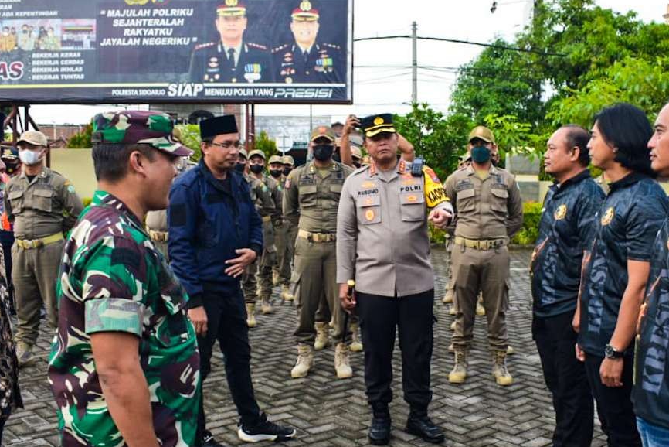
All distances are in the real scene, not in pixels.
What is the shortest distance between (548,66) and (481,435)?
95.4 feet

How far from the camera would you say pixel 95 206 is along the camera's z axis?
2.27 m

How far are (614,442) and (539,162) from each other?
50.2 ft

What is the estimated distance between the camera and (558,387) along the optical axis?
4.33m

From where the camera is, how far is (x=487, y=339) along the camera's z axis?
7.88 metres

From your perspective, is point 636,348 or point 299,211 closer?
point 636,348

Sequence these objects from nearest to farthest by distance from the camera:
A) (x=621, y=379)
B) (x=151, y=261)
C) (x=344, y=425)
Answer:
(x=151, y=261)
(x=621, y=379)
(x=344, y=425)

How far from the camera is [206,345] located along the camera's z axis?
187 inches

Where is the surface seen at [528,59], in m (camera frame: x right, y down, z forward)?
(8.83, -7.49, 33.15)

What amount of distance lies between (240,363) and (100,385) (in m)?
2.85

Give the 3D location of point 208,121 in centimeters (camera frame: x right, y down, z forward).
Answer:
(-82, -66, 486)

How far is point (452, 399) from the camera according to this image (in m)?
5.92

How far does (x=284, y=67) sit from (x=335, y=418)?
12.8 m

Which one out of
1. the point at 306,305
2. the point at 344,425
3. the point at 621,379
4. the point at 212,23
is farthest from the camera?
the point at 212,23

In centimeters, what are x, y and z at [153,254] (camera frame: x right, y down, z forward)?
(-54, 9, 225)

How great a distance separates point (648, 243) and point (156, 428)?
2.18m

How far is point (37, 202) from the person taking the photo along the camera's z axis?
23.9ft

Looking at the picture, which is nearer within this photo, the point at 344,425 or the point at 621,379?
the point at 621,379

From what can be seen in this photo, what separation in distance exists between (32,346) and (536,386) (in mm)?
4745

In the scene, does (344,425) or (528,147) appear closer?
(344,425)

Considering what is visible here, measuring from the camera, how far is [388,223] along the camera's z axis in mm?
5057

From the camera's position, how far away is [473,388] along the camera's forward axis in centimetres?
622

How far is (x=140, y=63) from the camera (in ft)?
58.9
